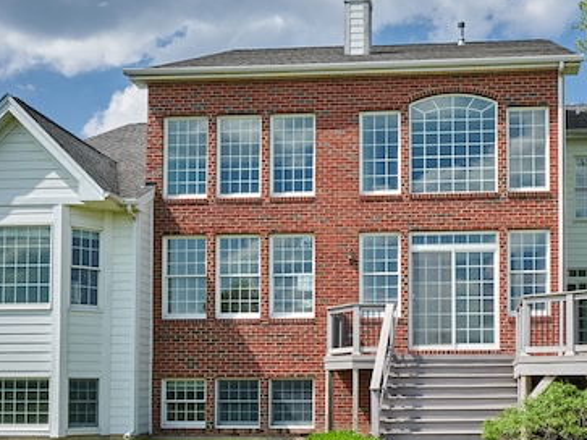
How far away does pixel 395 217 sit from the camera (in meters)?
21.4

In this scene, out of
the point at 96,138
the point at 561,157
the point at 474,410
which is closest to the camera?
the point at 474,410

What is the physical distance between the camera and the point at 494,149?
21.2 m

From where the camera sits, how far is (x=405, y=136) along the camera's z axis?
70.7 ft

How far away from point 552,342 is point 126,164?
391 inches

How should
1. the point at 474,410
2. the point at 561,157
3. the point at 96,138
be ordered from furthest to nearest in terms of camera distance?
the point at 96,138
the point at 561,157
the point at 474,410

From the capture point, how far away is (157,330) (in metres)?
22.1

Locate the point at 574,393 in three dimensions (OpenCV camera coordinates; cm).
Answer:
(422, 262, 1560)

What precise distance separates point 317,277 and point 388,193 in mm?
2251

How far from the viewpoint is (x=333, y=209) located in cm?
2171

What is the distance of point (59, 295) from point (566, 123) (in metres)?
11.7

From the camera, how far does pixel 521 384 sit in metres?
17.4

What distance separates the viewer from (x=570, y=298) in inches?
665

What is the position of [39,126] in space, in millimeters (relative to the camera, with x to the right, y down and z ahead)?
(-4864, -1789, 20810)

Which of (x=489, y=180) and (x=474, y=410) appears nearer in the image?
(x=474, y=410)

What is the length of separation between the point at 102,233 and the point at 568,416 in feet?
34.2

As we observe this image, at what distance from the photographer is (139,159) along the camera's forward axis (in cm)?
2366

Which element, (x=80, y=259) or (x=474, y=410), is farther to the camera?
(x=80, y=259)

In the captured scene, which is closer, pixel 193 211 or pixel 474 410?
pixel 474 410

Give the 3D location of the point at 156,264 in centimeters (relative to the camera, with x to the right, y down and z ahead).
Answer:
(-283, 92, 2219)

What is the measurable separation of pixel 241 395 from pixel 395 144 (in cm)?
604

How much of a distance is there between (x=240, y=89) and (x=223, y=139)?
3.61 feet

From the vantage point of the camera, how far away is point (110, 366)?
69.8 feet
